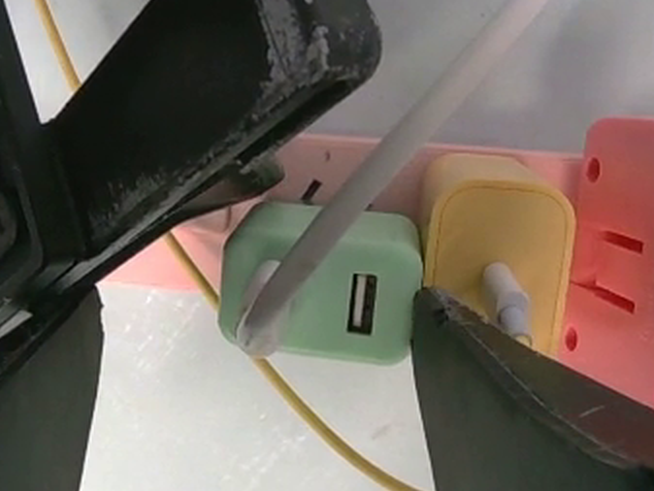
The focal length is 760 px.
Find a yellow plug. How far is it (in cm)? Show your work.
Location: (488, 210)
Opposite edges: (426, 241), (570, 262)
Apparent span = sqrt((570 - 426)^2 + (262 - 241)^2) = 146 px
Physical span ≈ 2.8 cm
Depth = focal length * physical span / apparent span = 760 * 2.8 / 146 = 14.6 cm
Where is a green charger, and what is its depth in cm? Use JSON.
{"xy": [350, 313], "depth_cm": 15.0}
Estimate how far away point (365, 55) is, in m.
0.071
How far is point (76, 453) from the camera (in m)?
0.129
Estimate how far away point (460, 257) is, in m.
0.148
